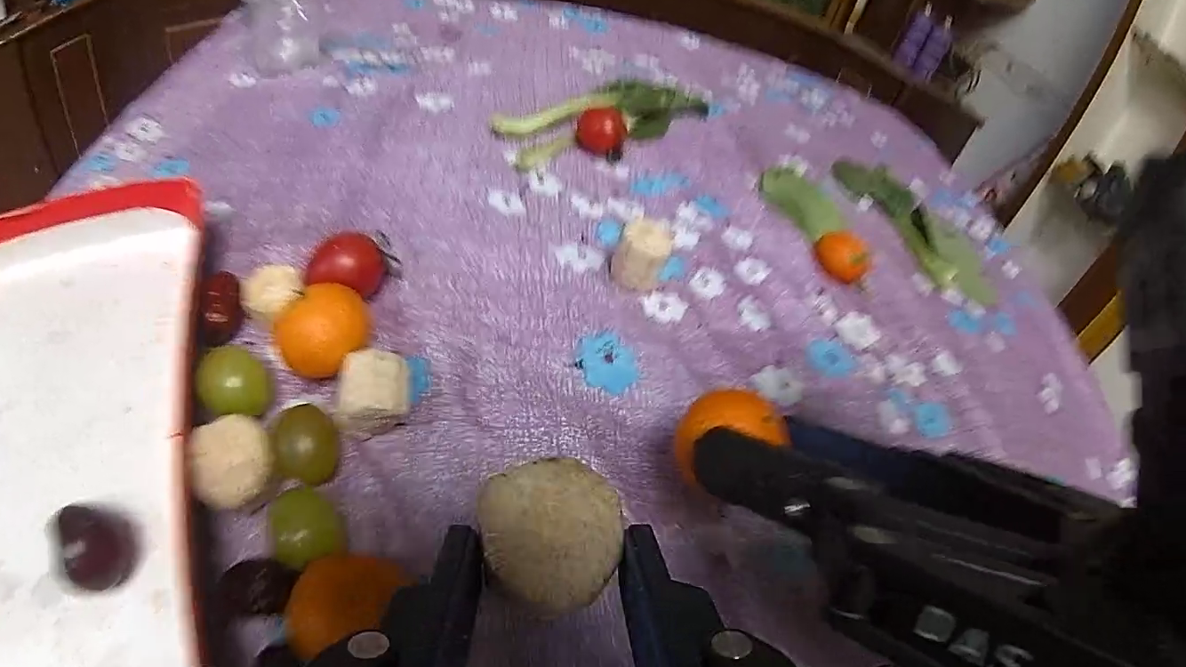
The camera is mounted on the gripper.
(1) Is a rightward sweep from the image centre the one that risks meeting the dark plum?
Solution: no
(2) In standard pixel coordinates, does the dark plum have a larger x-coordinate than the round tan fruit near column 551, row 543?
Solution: no
